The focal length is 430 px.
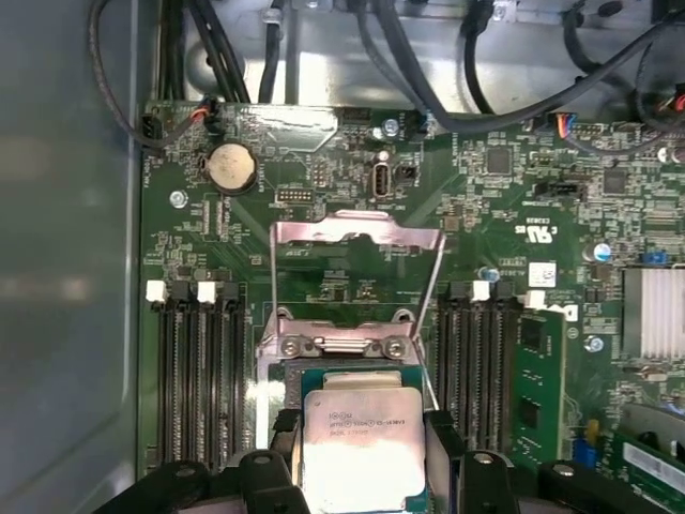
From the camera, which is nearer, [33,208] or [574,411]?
[33,208]

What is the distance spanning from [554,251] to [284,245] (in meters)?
0.127

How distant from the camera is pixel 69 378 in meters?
0.138

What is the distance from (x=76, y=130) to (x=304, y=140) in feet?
0.292

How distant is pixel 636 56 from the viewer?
0.203 meters

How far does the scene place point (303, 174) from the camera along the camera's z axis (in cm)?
19.1

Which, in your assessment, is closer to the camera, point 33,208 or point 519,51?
point 33,208

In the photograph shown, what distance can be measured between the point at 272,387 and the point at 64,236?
102 millimetres

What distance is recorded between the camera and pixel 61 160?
130 millimetres

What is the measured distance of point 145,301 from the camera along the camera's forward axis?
184mm

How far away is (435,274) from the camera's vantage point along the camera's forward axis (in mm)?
191

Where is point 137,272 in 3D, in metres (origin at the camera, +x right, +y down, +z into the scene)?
(-0.088, 0.005, 0.184)

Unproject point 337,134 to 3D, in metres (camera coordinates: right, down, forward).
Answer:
(-0.001, -0.058, 0.192)

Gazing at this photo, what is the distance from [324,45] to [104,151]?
114 millimetres

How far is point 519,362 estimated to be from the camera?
0.186 metres

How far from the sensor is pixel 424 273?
0.195 meters

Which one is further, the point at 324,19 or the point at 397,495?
the point at 324,19
